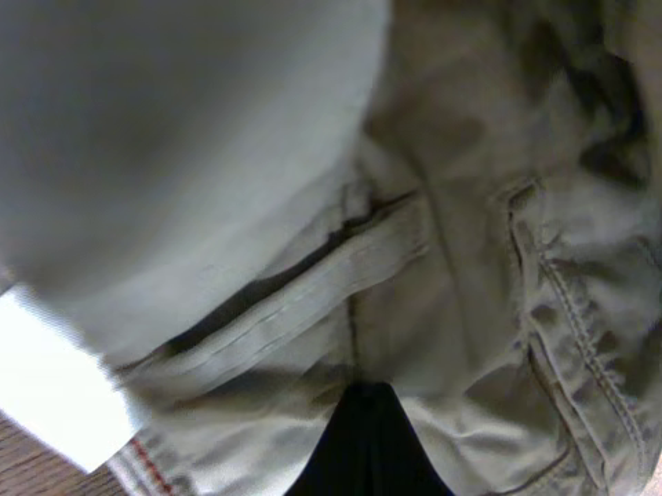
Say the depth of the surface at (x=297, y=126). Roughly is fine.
11 cm
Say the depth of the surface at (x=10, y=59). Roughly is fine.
9 cm
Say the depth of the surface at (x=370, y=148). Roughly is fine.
12 cm
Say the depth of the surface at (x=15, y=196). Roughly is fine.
9 cm
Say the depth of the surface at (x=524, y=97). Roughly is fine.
14 cm
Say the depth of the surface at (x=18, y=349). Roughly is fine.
10 cm
